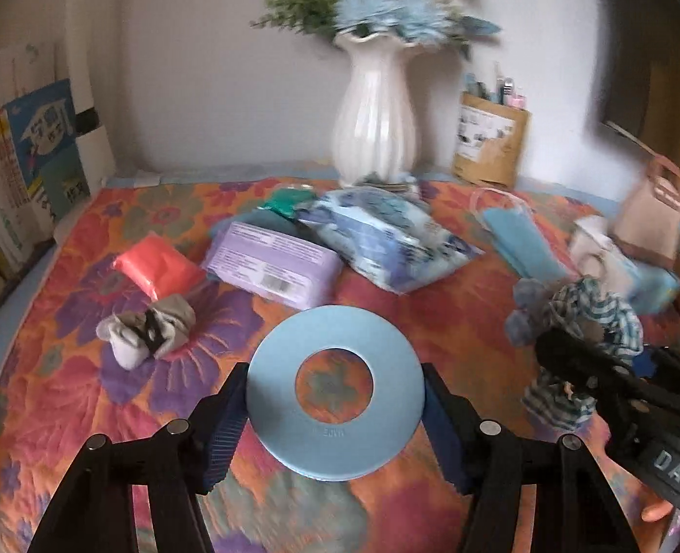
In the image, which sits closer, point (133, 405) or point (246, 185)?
point (133, 405)

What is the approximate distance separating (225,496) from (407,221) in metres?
0.198

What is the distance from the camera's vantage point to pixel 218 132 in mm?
354

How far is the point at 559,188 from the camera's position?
0.407m

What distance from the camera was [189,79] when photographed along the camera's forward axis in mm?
295

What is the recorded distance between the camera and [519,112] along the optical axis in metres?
0.282

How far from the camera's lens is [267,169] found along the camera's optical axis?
0.355 metres

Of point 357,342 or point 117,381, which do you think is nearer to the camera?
point 357,342

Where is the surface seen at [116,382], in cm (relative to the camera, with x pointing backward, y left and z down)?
(-13.6, 13.5, 6.2)

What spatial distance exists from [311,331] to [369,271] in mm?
95

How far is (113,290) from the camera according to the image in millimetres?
193

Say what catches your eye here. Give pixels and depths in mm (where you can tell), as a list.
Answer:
- cardboard pen box (492, 145): 316 mm
- purple tissue pack (272, 262): 185 mm
- blue patterned pack (384, 243): 180 mm
- white vase (375, 121): 252 mm
- light blue foam ring (336, 433)
- orange soft pack (158, 267): 178 mm

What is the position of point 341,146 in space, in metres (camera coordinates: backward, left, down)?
(-0.277, -0.002, -0.128)

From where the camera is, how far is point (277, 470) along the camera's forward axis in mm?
114

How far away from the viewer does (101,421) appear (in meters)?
0.115

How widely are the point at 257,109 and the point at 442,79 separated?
9.94 inches

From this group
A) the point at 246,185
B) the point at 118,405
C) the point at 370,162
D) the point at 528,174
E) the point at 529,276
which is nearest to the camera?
the point at 118,405

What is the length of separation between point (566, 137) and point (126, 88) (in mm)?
703
